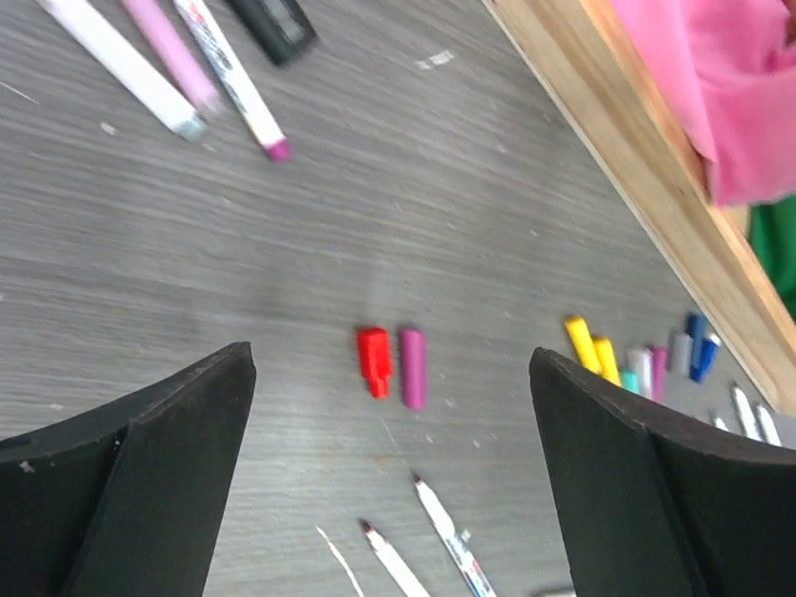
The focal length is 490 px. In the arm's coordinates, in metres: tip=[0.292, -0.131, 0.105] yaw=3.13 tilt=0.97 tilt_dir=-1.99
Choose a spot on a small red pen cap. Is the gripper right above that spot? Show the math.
Small red pen cap: pixel (371, 341)
Spot straight below the gripper: (295, 331)
Gap right in the picture ≈ 0.034 m
Gap up in the picture ≈ -0.005 m
Picture right, in the arm's axes = (cos(yaw), sin(yaw)) = (cos(3.13), sin(3.13)) = (-1.000, 0.012)
Picture up, in the arm's axes = (-sin(yaw), cos(yaw)) = (-0.012, -1.000)
Move = gap right × picture right + gap up × picture up = 0.034 × (-1.000, 0.012) + (-0.005) × (-0.012, -1.000) = (-0.034, 0.005) m
Target = tip + move = (0.292, -0.131) + (-0.034, 0.005) = (0.258, -0.126) m
Distance to move = √((-0.034)² + 0.005²) = 0.034 m
Lined up (within 0.02 m)? 0.034 ≥ 0.02, so no
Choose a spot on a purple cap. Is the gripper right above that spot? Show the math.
Purple cap: pixel (413, 341)
Spot straight below the gripper: (295, 331)
Gap right in the picture ≈ 0.058 m
Gap up in the picture ≈ -0.006 m
Picture right, in the arm's axes = (cos(yaw), sin(yaw)) = (cos(3.13), sin(3.13)) = (-1.000, 0.012)
Picture up, in the arm's axes = (-sin(yaw), cos(yaw)) = (-0.012, -1.000)
Move = gap right × picture right + gap up × picture up = 0.058 × (-1.000, 0.012) + (-0.006) × (-0.012, -1.000) = (-0.058, 0.007) m
Target = tip + move = (0.292, -0.131) + (-0.058, 0.007) = (0.234, -0.124) m
Distance to move = √((-0.058)² + 0.007²) = 0.058 m
Lined up (within 0.02 m)? 0.058 ≥ 0.02, so no
